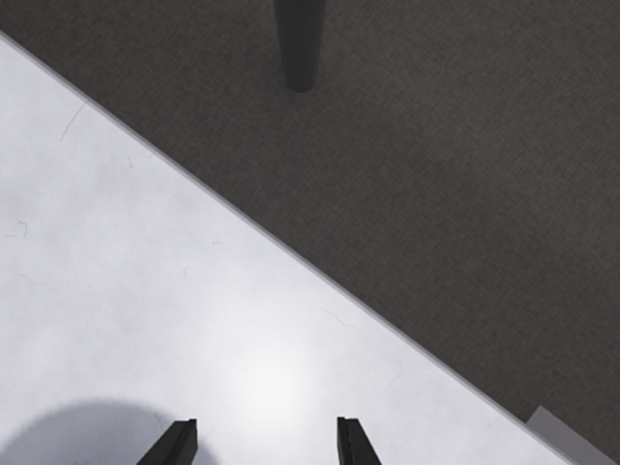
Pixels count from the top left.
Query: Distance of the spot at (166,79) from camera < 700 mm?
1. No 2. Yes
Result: 1. No
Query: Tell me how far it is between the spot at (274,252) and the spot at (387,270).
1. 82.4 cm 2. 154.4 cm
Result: 1. 82.4 cm
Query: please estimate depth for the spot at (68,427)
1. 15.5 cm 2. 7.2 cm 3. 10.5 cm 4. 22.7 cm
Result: 4. 22.7 cm
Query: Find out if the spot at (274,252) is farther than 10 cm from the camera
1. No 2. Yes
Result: 2. Yes
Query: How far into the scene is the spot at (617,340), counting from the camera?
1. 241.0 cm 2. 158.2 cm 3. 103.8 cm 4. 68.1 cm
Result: 3. 103.8 cm
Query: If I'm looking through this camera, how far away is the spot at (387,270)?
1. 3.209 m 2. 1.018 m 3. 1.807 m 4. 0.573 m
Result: 2. 1.018 m
